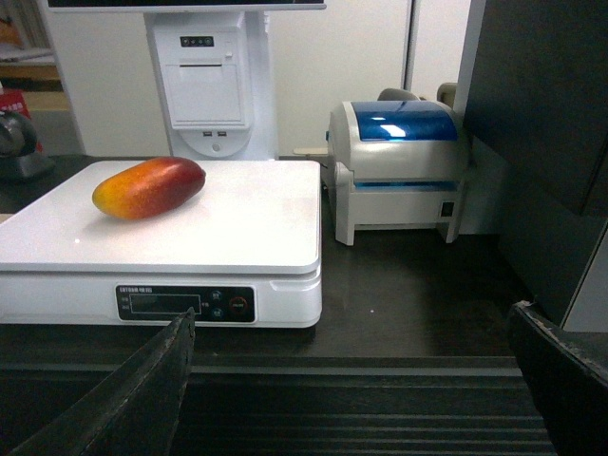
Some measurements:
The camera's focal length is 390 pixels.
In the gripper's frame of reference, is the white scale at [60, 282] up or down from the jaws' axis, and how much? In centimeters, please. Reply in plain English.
It's 14.6 centimeters down.

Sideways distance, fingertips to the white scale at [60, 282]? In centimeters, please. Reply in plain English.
24.6 centimeters left.

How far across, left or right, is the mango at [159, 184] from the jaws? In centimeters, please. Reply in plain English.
17.2 centimeters left, approximately.

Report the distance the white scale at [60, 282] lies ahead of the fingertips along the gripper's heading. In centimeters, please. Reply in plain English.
Looks like 20.9 centimeters.

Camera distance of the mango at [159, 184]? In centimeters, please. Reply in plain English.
The mango at [159, 184] sits about 40.4 centimeters away.

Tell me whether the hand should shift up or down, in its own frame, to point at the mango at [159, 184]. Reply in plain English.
Move down.

